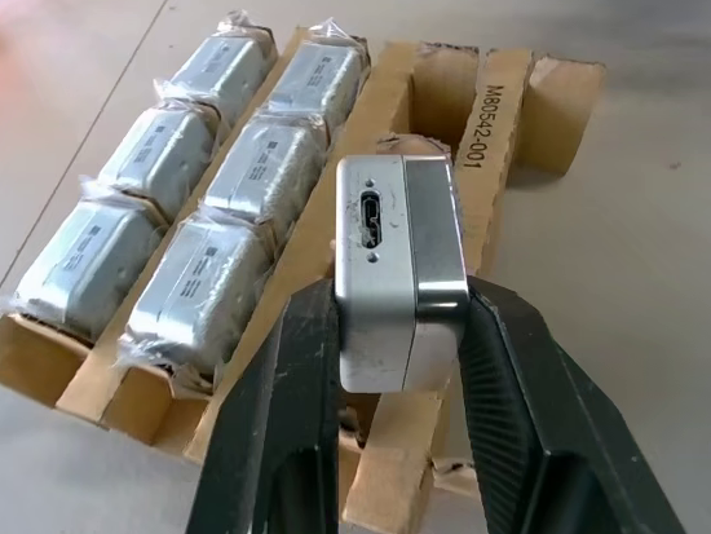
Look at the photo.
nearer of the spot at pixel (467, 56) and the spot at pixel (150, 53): the spot at pixel (467, 56)
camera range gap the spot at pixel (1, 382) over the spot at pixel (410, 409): 0.034 m
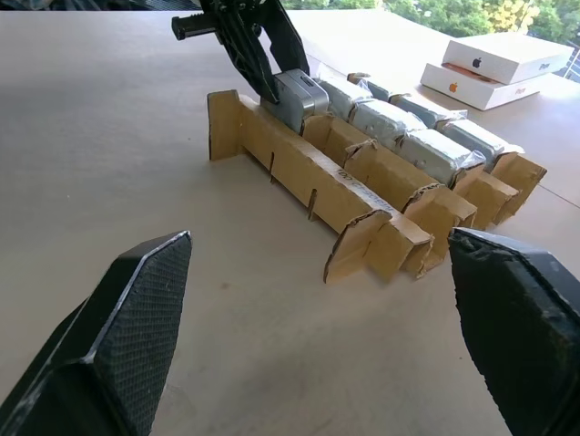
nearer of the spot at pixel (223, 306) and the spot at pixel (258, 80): the spot at pixel (223, 306)
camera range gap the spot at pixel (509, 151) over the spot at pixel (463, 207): 0.034 m
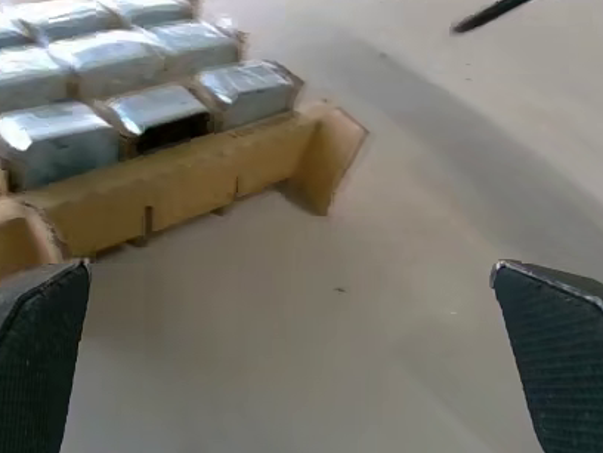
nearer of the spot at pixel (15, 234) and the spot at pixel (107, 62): the spot at pixel (15, 234)
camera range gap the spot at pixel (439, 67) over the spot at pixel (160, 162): 0.194 m
